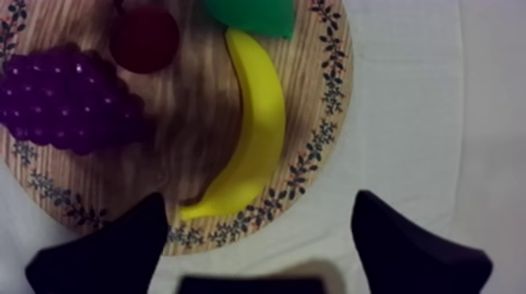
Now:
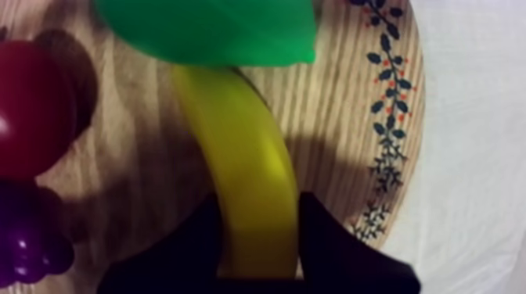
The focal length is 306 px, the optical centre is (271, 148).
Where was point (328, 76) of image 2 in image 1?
[298, 46]
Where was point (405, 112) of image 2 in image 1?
[341, 69]
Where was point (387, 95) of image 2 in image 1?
[330, 59]
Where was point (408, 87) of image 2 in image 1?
[343, 55]
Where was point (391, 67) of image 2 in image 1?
[333, 44]
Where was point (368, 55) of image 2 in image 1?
[320, 37]
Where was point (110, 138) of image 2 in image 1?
[183, 67]
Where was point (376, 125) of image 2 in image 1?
[324, 74]
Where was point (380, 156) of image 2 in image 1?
[327, 92]
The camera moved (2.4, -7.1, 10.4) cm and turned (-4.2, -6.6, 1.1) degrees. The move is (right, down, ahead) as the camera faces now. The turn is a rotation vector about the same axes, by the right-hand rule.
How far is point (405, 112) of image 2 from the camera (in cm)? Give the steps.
Same point in image 1: (341, 69)
Lens distortion: too large to triangulate
Depth ~ 13.4 cm
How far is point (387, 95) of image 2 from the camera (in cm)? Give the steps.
Same point in image 1: (330, 59)
Lens distortion: too large to triangulate
Depth ~ 13.1 cm
